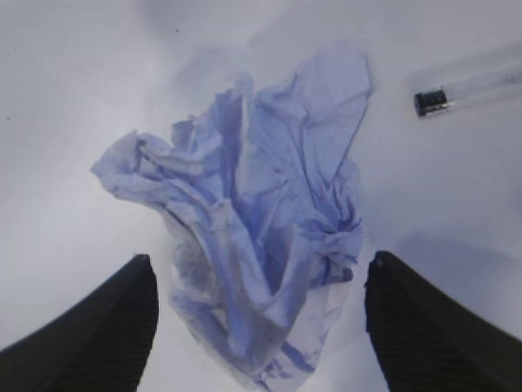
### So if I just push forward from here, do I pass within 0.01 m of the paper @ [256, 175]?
no

